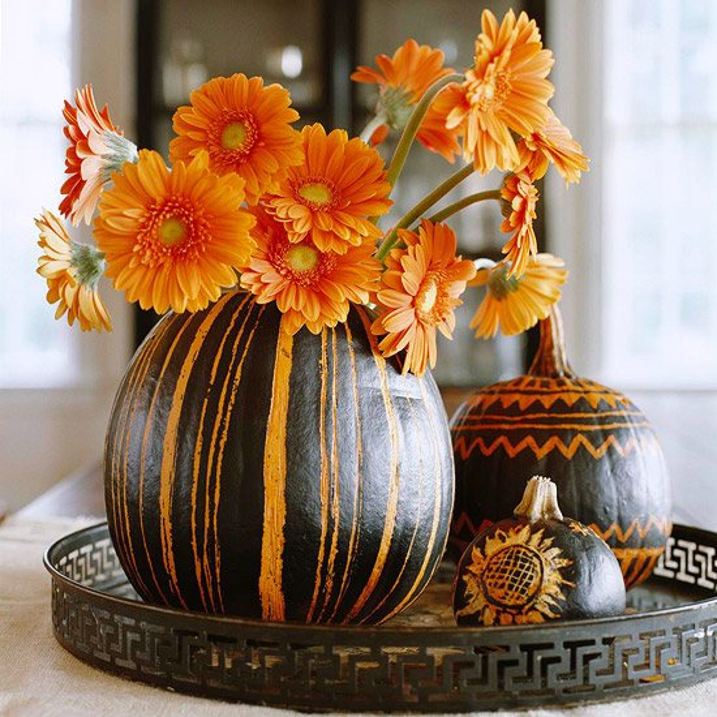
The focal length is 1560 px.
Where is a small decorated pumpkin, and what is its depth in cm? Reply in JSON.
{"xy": [567, 453], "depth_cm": 111.8}
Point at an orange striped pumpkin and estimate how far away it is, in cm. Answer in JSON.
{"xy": [277, 469], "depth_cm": 93.7}
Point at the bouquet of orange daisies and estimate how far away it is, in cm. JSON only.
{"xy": [322, 198], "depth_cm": 94.8}
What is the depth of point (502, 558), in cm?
96.1
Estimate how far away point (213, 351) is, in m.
0.964
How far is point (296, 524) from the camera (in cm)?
93.8
